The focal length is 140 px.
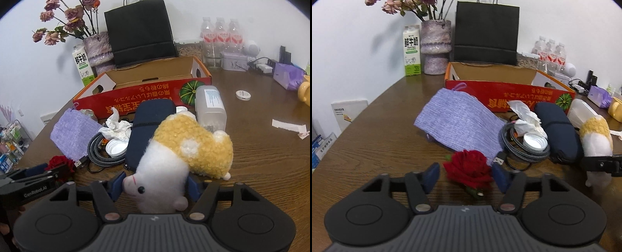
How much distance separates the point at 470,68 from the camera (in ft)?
1.519

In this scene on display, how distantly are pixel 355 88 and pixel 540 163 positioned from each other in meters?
1.024

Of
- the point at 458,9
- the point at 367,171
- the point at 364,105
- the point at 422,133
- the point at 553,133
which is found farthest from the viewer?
the point at 364,105

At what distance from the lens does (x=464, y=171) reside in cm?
14.7

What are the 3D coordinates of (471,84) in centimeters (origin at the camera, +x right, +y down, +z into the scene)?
(1.0, -8.8, 26.9)

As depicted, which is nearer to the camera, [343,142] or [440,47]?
[343,142]

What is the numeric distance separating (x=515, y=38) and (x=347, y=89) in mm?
1034

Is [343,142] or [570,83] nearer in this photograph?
[343,142]

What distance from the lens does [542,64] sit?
21.20 inches

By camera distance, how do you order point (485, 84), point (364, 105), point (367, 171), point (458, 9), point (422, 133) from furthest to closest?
point (364, 105) > point (458, 9) > point (485, 84) > point (422, 133) > point (367, 171)

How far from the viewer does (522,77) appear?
48.6 centimetres

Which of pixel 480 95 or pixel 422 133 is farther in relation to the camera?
pixel 480 95

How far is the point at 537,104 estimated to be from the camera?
26.5 centimetres

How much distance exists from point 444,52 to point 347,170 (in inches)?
21.31

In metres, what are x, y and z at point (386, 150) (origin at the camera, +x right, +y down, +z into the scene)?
(-0.129, 0.033, 0.209)

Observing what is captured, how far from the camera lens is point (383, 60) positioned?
0.627m

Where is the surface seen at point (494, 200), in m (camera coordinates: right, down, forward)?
(0.033, 0.081, 0.151)

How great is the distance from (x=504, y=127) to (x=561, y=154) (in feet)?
0.340

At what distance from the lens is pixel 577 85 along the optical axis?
1.908 ft

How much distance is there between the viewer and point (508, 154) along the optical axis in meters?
0.211

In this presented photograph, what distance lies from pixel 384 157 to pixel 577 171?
0.310 meters

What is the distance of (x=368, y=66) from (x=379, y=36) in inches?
7.45

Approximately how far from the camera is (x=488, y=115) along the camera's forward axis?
24.0cm
